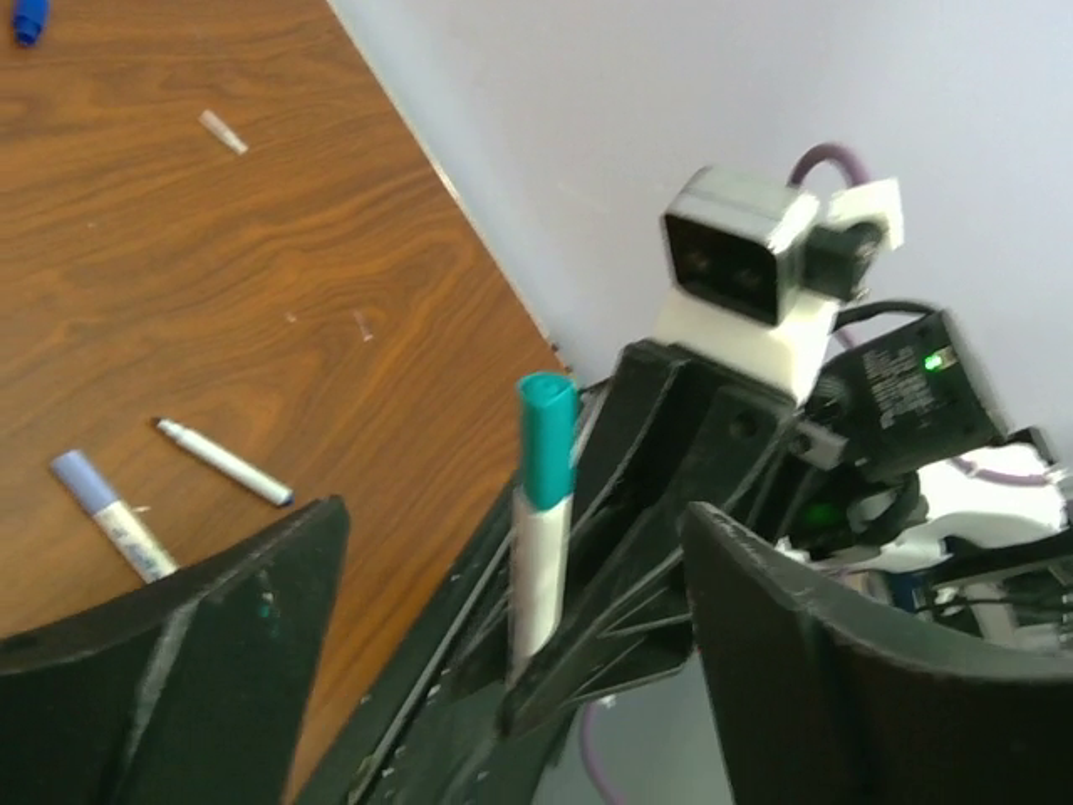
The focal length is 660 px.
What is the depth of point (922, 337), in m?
0.25
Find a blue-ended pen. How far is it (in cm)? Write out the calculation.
Location: (542, 495)
Endpoints: (514, 522), (569, 524)
Size in pixels = sqrt((569 - 514)^2 + (524 - 522)^2) = 55 px
True size ≈ 1.3 cm
Distance = focal length * true size / size in pixels = 660 * 1.3 / 55 = 15.6 cm
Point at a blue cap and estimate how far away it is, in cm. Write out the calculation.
Location: (72, 468)
Endpoints: (62, 455), (105, 507)
Size in pixels = sqrt((105 - 62)^2 + (507 - 455)^2) = 67 px
True size ≈ 3.0 cm
Distance = focal length * true size / size in pixels = 660 * 3.0 / 67 = 29.6 cm
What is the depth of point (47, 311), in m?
0.32
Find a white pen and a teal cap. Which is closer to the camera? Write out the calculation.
White pen: at (237, 468), depth ≈ 36.4 cm
Teal cap: at (549, 394), depth ≈ 13.7 cm
Compare the depths: 13.7 < 36.4
Answer: teal cap
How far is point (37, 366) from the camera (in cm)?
30.9
